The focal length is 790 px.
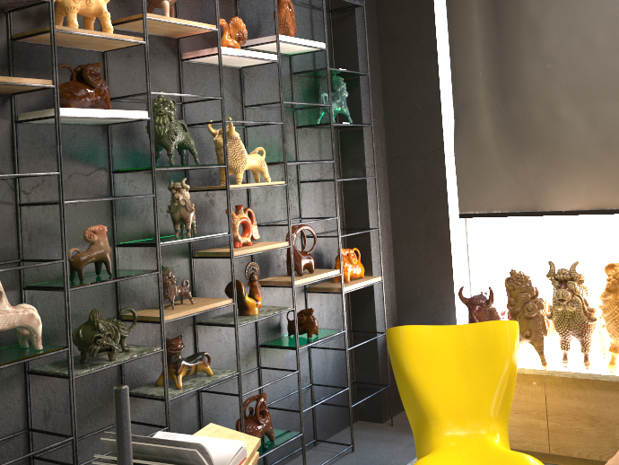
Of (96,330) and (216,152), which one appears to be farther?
(216,152)

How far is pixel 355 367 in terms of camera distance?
5.41 metres

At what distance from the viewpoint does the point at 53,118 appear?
308 centimetres

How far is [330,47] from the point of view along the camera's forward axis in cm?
521

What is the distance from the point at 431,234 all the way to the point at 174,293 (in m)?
2.15

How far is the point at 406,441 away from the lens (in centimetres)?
498

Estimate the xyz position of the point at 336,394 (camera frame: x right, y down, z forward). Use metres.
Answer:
(0.16, 0.93, 4.71)

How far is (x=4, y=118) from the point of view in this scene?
3180 millimetres

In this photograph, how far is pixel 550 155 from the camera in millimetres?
4779

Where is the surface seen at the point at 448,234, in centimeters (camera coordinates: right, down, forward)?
(92, 1, 525)

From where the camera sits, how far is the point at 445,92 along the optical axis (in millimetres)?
5237

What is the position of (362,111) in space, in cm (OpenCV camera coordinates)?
(35, -80, 519)

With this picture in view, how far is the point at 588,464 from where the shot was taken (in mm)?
4318

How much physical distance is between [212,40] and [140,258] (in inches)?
49.6

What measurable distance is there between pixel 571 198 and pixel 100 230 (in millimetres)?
2827

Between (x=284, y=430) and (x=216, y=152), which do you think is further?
(x=284, y=430)

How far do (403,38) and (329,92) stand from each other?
3.02ft

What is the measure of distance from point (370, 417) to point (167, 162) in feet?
7.85

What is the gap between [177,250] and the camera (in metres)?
4.00

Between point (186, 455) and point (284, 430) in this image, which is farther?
point (284, 430)

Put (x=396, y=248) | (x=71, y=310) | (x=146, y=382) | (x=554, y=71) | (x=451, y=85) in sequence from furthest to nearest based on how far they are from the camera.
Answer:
(x=396, y=248)
(x=451, y=85)
(x=554, y=71)
(x=146, y=382)
(x=71, y=310)

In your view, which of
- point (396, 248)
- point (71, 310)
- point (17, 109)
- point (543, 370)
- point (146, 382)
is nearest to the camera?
point (17, 109)

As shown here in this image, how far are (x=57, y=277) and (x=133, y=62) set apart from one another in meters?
1.08
